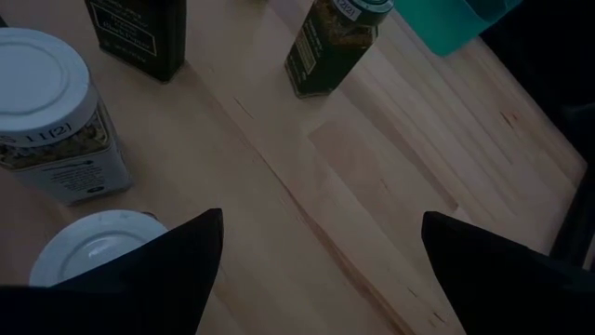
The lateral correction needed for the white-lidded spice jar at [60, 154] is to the left.
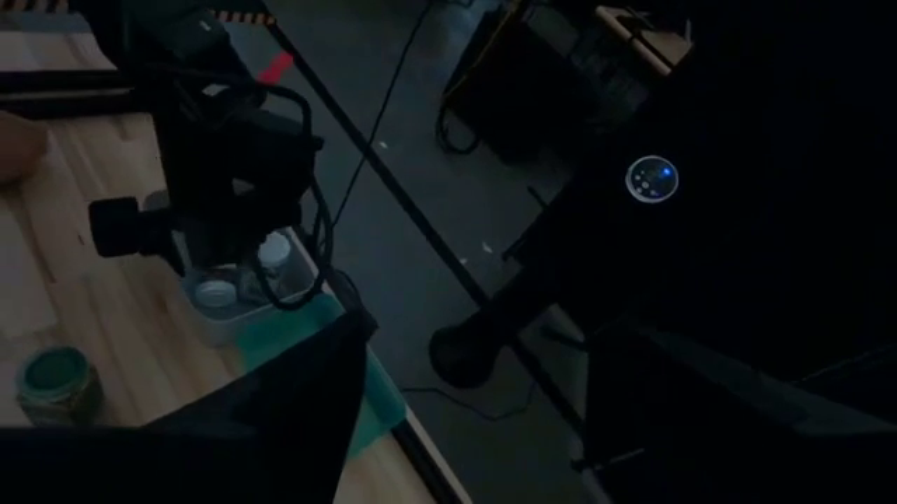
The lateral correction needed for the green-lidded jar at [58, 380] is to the left.
